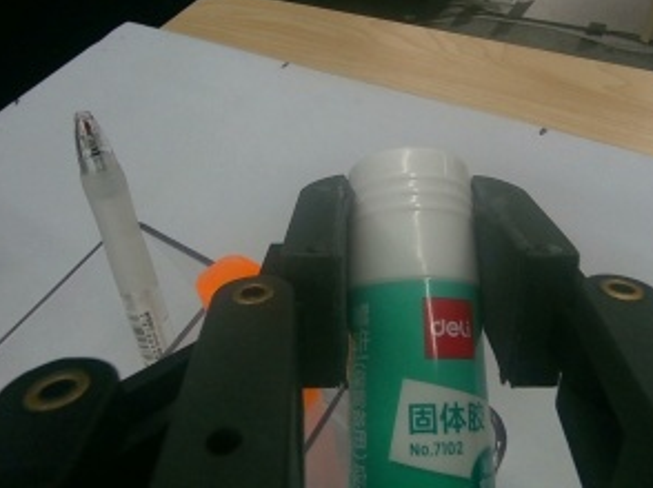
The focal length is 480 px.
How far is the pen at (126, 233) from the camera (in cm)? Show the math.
Actual size ~ 1.0 cm
Opposite edges: (104, 241), (139, 229)
Size in the image = sqrt((139 - 104)**2 + (241 - 229)**2) = 37 px
Depth = focal length * actual size / size in the image = 480 * 1.0 / 37 = 13.0 cm
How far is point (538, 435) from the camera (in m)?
0.19
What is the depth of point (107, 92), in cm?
39.1
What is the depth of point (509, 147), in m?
0.28
